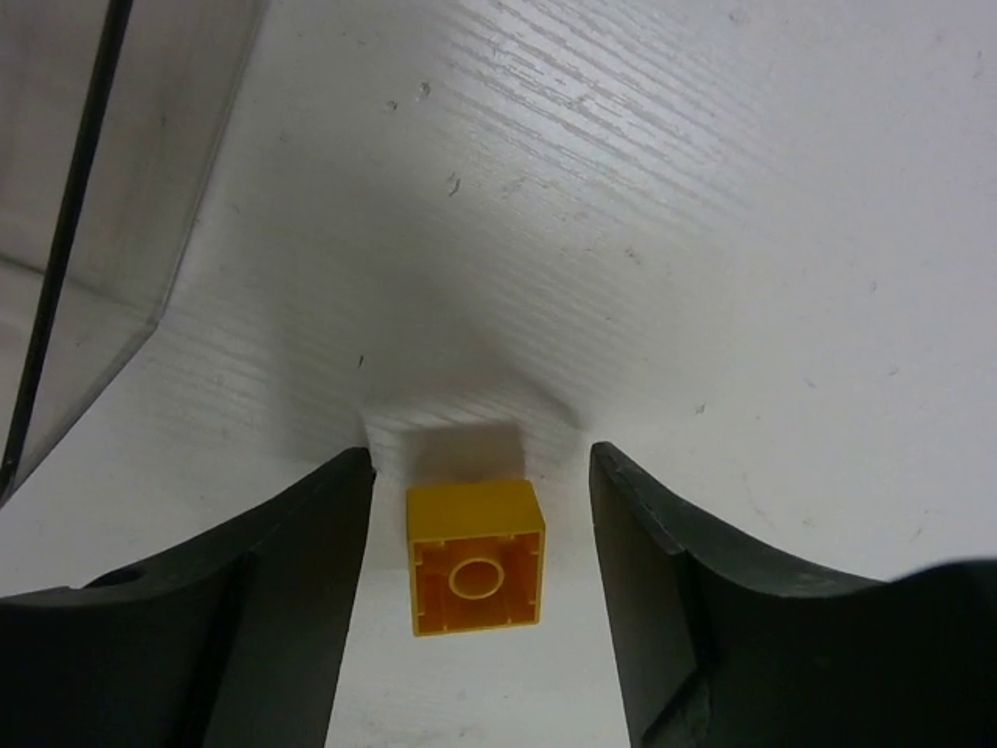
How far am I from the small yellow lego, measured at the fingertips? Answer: 1.9 cm
